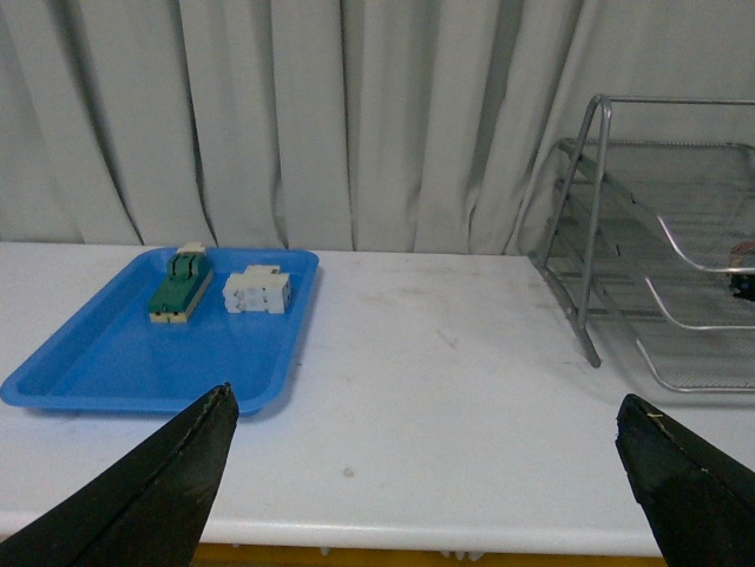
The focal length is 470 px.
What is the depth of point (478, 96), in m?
0.611
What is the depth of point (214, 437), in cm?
8.8
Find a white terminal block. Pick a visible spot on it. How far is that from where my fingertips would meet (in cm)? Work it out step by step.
Where the fingertips would meet: pixel (418, 389), depth ≈ 10.2 cm
White terminal block: pixel (257, 292), depth ≈ 59.3 cm
Ahead = object depth − fingertip depth = 59.3 − 10.2 = 49.1 cm
Right of the fingertips ≈ -15.9 cm
Down from the fingertips ≈ -1.9 cm
Distance = √(ahead² + right² + down²) = √(49.1² + (-15.9)² + (-1.9)²) = 51.6 cm
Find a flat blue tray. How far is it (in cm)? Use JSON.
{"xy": [83, 367], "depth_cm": 51.0}
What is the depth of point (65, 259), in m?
0.731
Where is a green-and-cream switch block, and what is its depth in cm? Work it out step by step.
Pixel: (181, 287)
Edges: (165, 277), (202, 296)
Size in the image = √((202 − 165)² + (296 − 277)²) = 42 px
True size ≈ 5.4 cm
Depth = focal length × true size / size in the image = 470 × 5.4 / 42 = 60.4 cm
